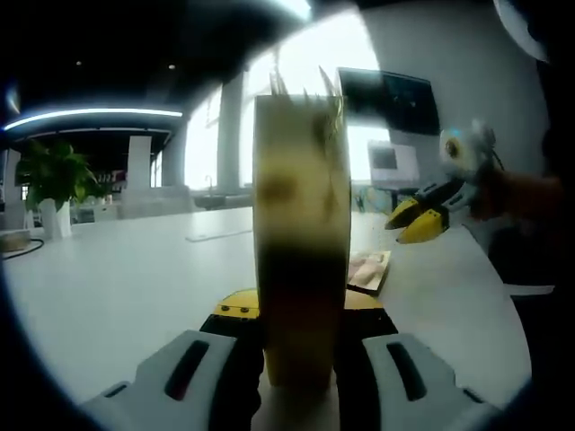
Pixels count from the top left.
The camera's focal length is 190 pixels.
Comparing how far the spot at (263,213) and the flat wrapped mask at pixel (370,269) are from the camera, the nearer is the spot at (263,213).
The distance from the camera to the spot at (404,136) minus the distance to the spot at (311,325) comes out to 954 millimeters.
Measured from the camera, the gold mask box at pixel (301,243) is 67 millimeters away.
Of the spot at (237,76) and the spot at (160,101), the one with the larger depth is the spot at (160,101).
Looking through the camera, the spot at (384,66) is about 1114 millimeters away.
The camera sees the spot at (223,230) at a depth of 532 millimeters.
